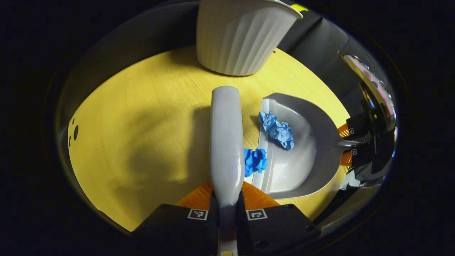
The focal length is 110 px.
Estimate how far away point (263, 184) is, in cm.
15.5
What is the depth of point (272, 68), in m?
0.27
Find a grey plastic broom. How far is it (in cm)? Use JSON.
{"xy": [225, 142], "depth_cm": 10.6}
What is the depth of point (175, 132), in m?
0.16
